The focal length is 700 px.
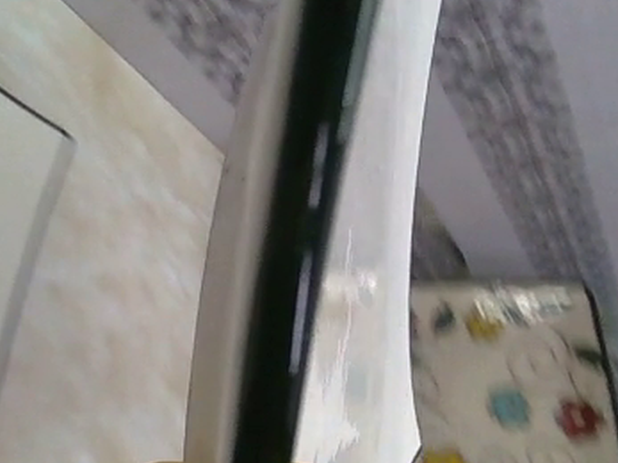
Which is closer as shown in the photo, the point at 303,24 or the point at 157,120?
the point at 303,24

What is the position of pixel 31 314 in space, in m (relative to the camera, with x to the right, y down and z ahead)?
(-0.135, 0.040, 0.326)

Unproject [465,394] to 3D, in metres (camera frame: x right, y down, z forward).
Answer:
(0.139, 0.146, 0.646)

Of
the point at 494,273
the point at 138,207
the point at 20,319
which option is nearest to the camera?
the point at 20,319

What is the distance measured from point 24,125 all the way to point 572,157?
1.314 ft

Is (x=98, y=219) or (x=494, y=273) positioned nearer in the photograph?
(x=98, y=219)

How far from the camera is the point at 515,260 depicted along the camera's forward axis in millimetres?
717

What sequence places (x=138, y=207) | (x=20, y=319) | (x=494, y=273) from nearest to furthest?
(x=20, y=319) → (x=138, y=207) → (x=494, y=273)

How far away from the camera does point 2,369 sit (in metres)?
0.303

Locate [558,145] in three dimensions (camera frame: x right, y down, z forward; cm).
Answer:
(18.1, -6.3, 54.0)

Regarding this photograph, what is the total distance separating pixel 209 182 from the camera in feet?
1.670

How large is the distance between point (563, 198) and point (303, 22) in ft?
1.964

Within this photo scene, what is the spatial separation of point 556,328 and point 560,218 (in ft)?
0.351

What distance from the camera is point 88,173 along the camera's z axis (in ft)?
1.266

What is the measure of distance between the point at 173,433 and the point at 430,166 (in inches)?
11.38

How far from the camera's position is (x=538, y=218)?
0.638 metres

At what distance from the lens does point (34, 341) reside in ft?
1.067

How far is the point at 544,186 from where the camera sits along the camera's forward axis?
59.1cm

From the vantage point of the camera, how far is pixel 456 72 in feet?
1.532

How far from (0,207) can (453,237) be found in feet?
1.473

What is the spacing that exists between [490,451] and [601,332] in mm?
153

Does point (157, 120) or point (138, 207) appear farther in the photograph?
point (157, 120)

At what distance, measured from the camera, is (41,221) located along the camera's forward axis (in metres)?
0.345
